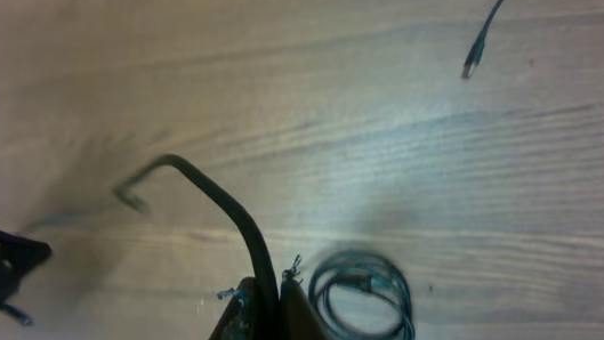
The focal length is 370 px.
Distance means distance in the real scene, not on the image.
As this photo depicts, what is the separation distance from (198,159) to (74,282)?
23.4 centimetres

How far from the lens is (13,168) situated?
1.639ft

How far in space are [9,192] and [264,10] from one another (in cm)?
43.5

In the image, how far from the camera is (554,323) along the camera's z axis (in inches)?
14.04

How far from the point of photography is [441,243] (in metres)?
0.381

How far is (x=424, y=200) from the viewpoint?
0.387m

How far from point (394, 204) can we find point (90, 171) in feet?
1.261

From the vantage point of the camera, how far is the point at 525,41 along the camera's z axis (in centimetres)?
37.9

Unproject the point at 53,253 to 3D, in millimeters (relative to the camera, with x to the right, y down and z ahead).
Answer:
(-333, 112, 474)

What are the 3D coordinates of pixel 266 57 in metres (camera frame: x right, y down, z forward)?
(-0.042, -0.133, 0.434)

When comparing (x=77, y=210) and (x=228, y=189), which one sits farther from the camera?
(x=77, y=210)

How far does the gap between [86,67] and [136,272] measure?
28.5 cm

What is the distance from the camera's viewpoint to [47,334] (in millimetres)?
467

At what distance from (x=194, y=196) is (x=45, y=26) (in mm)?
350

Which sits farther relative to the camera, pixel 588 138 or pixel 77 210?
pixel 77 210

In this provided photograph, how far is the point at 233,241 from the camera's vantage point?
1.393 ft

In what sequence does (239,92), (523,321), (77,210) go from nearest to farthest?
(523,321) < (239,92) < (77,210)

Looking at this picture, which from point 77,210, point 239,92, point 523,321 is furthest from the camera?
point 77,210

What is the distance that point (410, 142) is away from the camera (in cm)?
39.4

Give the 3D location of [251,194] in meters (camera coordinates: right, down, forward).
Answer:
(-0.058, 0.028, 0.424)

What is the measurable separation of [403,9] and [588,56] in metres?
0.180

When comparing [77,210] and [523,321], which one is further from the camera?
[77,210]

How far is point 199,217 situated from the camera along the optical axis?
43.5 centimetres
